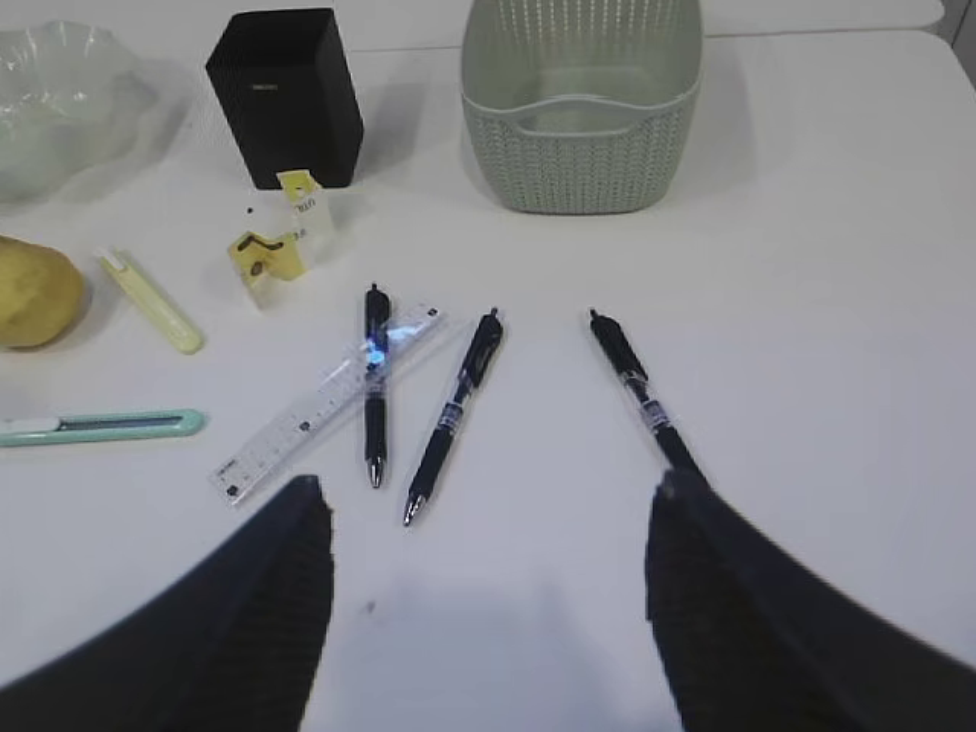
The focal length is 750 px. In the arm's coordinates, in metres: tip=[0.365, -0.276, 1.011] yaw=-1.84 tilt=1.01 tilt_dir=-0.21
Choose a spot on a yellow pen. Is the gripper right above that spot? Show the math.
Yellow pen: at (150, 301)
Going straight down, the gripper lands at: (532, 703)
Gap right in the picture ≈ -0.238 m
Gap up in the picture ≈ 0.250 m
Picture right, in the arm's axes = (cos(yaw), sin(yaw)) = (cos(-1.84), sin(-1.84)) = (-0.266, -0.964)
Picture up, in the arm's axes = (-sin(yaw), cos(yaw)) = (0.964, -0.266)
Move = gap right × picture right + gap up × picture up = -0.238 × (-0.266, -0.964) + 0.250 × (0.964, -0.266) = (0.304, 0.163) m
Goal = tip + move = (0.365, -0.276) + (0.304, 0.163) = (0.669, -0.113) m
Length of the move = √(0.304² + 0.163²) = 0.345 m
Lined up (within 0.02 m)? 0.345 ≥ 0.02, so no
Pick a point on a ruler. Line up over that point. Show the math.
Ruler: at (310, 412)
Going straight down, the gripper lands at: (532, 703)
Gap right in the picture ≈ -0.119 m
Gap up in the picture ≈ 0.156 m
Picture right, in the arm's axes = (cos(yaw), sin(yaw)) = (cos(-1.84), sin(-1.84)) = (-0.266, -0.964)
Picture up, in the arm's axes = (-sin(yaw), cos(yaw)) = (0.964, -0.266)
Move = gap right × picture right + gap up × picture up = -0.119 × (-0.266, -0.964) + 0.156 × (0.964, -0.266) = (0.182, 0.073) m
Goal = tip + move = (0.365, -0.276) + (0.182, 0.073) = (0.547, -0.203) m
Length of the move = √(0.182² + 0.073²) = 0.196 m
Lined up before the move (within 0.02 m)? 0.196 ≥ 0.02, so no
